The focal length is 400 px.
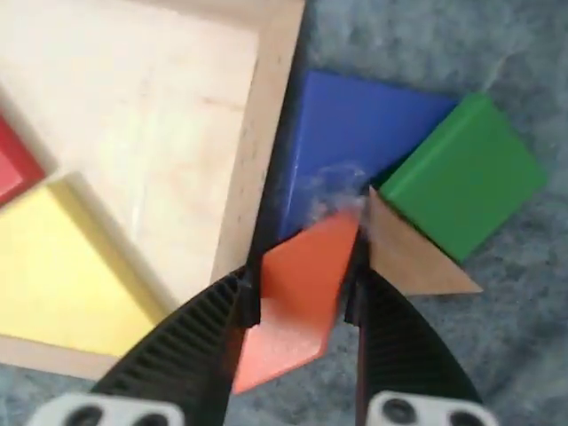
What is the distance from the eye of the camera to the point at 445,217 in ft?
0.370

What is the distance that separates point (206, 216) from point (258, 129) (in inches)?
1.23

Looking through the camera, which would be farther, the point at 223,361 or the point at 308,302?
the point at 308,302

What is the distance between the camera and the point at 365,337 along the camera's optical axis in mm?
94

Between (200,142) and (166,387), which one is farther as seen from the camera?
(200,142)

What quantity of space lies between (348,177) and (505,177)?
43 millimetres

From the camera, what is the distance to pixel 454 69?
11.4 cm

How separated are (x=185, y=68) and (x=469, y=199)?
0.285ft

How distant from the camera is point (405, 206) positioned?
0.361 ft

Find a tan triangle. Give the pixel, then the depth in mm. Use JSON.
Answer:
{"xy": [413, 261], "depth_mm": 119}

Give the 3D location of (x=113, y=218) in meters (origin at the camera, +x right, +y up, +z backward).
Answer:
(-0.054, -0.002, -0.121)

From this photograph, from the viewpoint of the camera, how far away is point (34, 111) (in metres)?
0.115

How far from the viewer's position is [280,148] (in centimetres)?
11.8

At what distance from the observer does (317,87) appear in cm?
10.6

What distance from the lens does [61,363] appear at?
0.402 feet

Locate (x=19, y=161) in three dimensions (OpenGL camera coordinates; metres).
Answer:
(-0.078, 0.015, -0.114)

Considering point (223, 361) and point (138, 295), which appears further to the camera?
point (138, 295)

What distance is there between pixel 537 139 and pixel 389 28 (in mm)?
55

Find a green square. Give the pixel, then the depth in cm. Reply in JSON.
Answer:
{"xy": [461, 177], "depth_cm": 10.9}
